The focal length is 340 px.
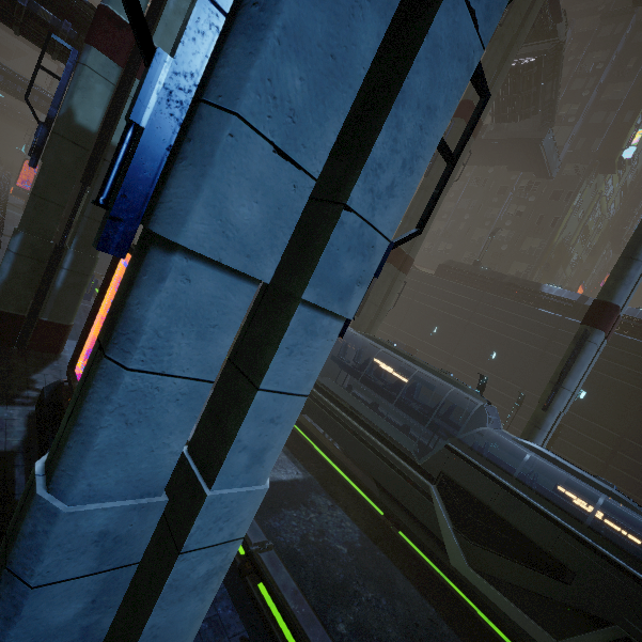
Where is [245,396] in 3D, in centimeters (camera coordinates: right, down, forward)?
(-73, 73, 327)

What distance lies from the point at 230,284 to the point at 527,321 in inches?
1146

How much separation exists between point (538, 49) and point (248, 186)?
117 ft

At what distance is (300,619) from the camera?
22.7 ft

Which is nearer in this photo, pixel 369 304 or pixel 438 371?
pixel 438 371

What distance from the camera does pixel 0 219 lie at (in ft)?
70.8

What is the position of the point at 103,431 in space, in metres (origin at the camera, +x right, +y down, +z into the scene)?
(-1.54, 0.78, 2.39)

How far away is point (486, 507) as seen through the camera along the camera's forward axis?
9.96m

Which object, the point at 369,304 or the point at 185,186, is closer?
the point at 185,186

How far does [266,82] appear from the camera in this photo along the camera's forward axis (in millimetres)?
2198

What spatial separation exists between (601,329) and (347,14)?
1509cm

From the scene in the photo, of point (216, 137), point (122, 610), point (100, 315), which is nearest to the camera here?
point (216, 137)

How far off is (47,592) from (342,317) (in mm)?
3238

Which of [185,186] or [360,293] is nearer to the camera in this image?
[185,186]

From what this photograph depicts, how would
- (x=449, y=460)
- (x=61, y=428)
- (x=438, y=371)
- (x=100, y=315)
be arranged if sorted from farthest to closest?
(x=438, y=371) > (x=449, y=460) > (x=100, y=315) > (x=61, y=428)

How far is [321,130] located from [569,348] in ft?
48.9

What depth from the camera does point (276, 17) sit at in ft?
6.93

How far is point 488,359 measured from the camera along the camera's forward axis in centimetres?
2780

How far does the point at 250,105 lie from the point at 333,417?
43.5 feet

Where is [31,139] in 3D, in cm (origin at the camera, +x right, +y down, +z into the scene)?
(-4428, -2773, 5215)

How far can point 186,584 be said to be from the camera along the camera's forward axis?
3453 mm

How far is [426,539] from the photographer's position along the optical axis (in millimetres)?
11086

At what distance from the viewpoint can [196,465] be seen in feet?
11.5
